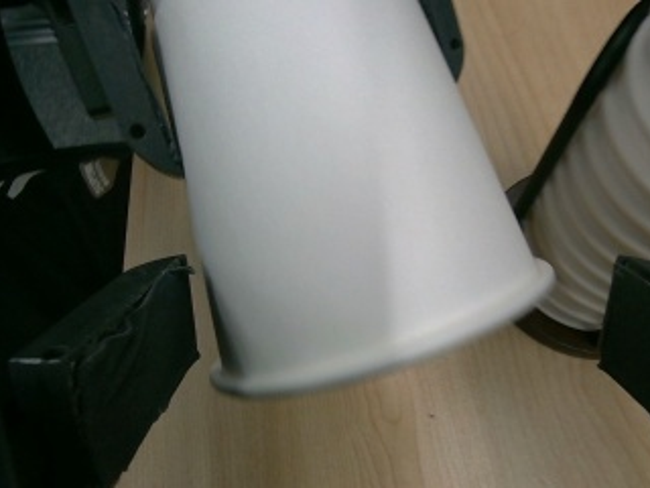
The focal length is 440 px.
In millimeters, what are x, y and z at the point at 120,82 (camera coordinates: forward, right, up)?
(91, -41, 32)

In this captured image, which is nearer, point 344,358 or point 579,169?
point 344,358

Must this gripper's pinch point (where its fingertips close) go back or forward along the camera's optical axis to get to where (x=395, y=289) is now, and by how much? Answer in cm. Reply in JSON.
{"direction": "back", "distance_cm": 3.5}

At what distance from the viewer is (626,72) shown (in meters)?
0.122

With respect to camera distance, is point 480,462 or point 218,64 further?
point 480,462

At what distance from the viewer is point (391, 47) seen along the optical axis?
0.280 ft

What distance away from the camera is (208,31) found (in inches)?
3.48

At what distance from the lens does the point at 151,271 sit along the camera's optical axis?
7.8cm

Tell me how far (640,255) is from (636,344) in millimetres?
88

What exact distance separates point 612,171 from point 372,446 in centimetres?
14.9

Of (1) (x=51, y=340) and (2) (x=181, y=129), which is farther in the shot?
(2) (x=181, y=129)

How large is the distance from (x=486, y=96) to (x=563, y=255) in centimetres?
15.5

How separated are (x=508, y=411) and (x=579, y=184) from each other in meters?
0.113

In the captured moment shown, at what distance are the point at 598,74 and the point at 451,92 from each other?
7.1 centimetres

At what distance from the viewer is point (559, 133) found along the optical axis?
0.151 meters

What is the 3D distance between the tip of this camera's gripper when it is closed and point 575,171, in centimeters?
8.8

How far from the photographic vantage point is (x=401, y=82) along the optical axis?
84 millimetres

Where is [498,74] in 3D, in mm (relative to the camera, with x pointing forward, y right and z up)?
(293, 119, 116)

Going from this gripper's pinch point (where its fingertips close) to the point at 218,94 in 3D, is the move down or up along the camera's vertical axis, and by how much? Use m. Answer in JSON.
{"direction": "up", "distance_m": 0.035}

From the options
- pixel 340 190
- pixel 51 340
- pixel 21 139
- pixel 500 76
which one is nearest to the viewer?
pixel 51 340

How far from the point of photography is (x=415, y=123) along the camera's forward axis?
0.083 m

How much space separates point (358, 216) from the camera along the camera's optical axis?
3.08 inches

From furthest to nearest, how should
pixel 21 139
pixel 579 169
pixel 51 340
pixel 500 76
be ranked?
pixel 21 139 > pixel 500 76 > pixel 579 169 > pixel 51 340

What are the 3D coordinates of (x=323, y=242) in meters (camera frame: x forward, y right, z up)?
(0.079, 0.000, 0.000)

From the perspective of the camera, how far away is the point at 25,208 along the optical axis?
0.304 meters

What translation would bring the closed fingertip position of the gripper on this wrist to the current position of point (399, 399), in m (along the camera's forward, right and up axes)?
(0.095, 0.018, -0.067)

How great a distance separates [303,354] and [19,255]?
0.248 m
